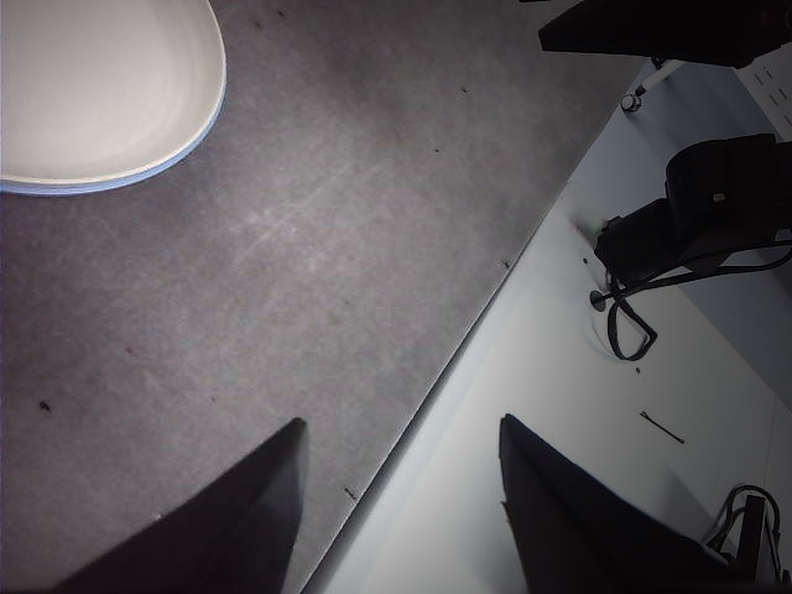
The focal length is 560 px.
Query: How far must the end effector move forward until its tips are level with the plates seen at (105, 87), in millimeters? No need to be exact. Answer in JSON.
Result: {"result_mm": 215}
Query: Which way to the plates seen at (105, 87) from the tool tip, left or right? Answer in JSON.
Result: {"result": "left"}
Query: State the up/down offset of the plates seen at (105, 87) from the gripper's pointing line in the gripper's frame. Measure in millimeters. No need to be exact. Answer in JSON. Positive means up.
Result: {"up_mm": 71}
